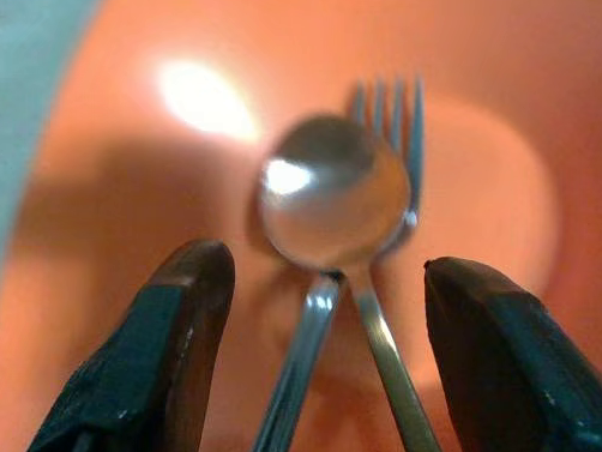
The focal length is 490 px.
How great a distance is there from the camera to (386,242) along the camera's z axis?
13.9cm

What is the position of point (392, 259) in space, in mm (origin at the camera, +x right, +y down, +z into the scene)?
(26, 10, 139)

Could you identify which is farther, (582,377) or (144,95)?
(144,95)

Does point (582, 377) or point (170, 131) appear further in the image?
point (170, 131)

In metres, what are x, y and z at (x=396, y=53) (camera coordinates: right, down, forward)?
(0.029, -0.053, 0.149)

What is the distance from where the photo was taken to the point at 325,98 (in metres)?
0.158

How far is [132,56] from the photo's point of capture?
15.1 centimetres

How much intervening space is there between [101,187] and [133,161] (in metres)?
0.013

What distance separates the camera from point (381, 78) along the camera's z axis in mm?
152

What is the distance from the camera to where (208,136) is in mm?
161

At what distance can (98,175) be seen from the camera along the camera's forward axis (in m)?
0.145

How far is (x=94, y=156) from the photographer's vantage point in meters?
0.145

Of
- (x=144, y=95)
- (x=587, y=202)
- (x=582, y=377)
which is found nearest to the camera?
(x=582, y=377)

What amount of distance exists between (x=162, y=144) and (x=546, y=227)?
0.385 ft

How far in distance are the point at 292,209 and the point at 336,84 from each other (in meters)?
0.044

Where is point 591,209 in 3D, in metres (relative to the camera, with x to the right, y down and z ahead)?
(0.076, -0.004, 0.129)

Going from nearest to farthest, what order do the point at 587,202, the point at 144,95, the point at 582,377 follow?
the point at 582,377 < the point at 587,202 < the point at 144,95

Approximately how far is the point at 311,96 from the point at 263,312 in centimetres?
7.1

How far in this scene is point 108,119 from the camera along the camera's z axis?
0.148 m

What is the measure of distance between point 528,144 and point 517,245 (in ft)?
0.098

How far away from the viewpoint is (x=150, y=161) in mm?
153

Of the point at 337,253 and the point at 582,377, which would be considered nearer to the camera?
the point at 582,377

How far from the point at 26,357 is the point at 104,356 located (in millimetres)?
73
